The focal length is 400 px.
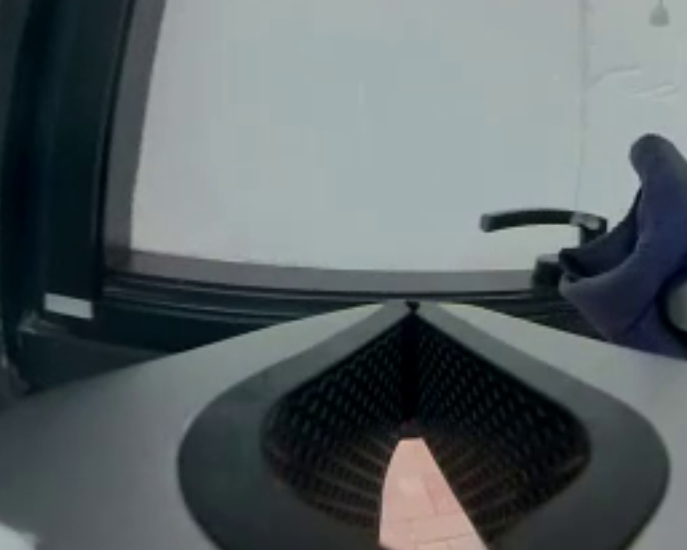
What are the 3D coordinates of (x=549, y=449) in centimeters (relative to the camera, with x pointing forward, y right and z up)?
(7.3, 3.6, -3.5)

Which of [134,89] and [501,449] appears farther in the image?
[134,89]

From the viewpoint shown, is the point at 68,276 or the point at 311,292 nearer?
the point at 68,276

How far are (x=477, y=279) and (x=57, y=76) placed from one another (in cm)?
34.9

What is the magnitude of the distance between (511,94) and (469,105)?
0.150 feet

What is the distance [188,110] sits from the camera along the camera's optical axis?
0.995 feet

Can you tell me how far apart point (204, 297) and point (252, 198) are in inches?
3.59

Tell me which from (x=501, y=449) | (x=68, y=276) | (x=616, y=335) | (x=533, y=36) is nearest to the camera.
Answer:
(x=501, y=449)

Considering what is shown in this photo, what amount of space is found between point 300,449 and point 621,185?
1.385ft

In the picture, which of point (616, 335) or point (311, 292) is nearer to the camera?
point (616, 335)

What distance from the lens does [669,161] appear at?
0.430ft

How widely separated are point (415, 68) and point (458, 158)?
0.090m

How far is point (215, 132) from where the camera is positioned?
0.311 metres

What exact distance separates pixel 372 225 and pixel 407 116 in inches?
3.89

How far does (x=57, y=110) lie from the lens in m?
0.216

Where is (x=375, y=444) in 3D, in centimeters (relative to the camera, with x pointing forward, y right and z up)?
(11.2, 0.8, -4.5)

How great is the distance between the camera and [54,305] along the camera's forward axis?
0.821 feet

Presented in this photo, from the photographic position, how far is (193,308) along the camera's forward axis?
275 millimetres

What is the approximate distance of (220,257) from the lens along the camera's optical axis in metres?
0.343

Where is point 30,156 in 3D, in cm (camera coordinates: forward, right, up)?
(22.1, -19.8, 5.7)

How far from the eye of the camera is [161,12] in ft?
0.892

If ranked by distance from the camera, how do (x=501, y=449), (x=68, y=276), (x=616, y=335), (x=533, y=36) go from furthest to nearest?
1. (x=533, y=36)
2. (x=68, y=276)
3. (x=616, y=335)
4. (x=501, y=449)

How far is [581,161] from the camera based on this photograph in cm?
34.8
